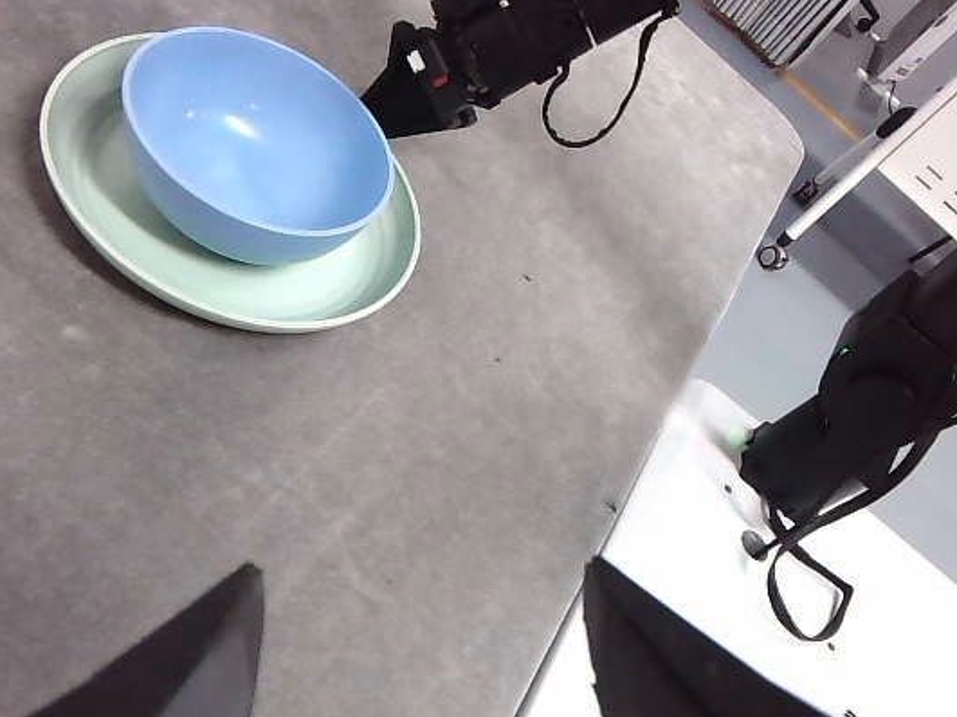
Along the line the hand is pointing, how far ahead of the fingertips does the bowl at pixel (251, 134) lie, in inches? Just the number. 15.1
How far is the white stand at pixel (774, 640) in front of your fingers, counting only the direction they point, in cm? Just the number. 28.3
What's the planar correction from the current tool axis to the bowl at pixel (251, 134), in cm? left: 10.1, up: 4.3
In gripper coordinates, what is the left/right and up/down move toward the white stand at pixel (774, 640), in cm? right: 19.7, down: 22.8
